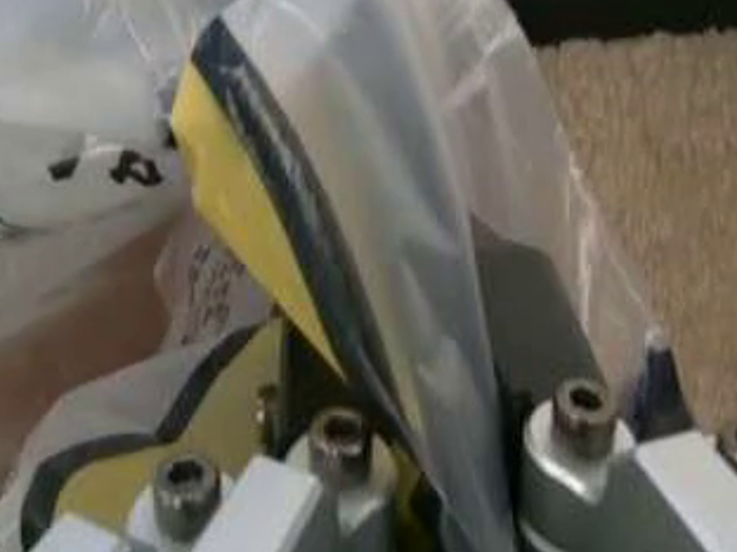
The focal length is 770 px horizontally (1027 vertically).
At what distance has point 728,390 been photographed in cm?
42.1

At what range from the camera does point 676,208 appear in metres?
0.463

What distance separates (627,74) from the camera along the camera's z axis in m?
0.500

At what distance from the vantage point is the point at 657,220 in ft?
1.519
